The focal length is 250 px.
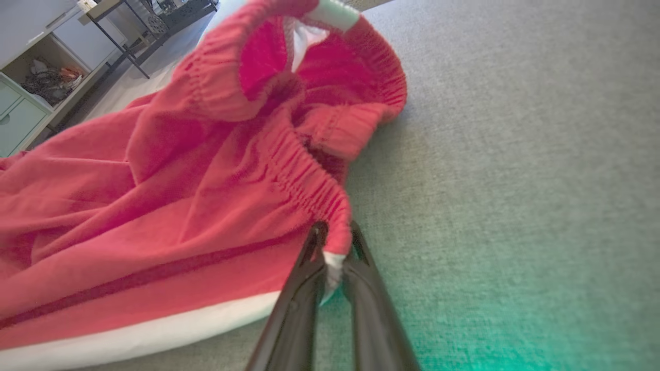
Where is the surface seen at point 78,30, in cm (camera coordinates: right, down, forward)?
(-189.2, -132.6, 178.0)

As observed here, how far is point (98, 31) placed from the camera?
1.92m

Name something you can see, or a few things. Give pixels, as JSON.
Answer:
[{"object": "gathered elastic waistband", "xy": [309, 180]}]

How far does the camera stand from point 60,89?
173.9 centimetres

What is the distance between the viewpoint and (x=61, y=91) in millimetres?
1734

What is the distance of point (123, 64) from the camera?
7.484 ft

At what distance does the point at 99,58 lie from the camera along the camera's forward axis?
191.3 centimetres

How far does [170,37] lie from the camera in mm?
2098

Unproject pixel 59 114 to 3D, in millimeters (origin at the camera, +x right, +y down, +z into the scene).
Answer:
(-2053, -700, 1823)

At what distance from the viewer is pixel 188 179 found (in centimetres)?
17.1

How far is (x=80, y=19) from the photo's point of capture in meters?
1.47
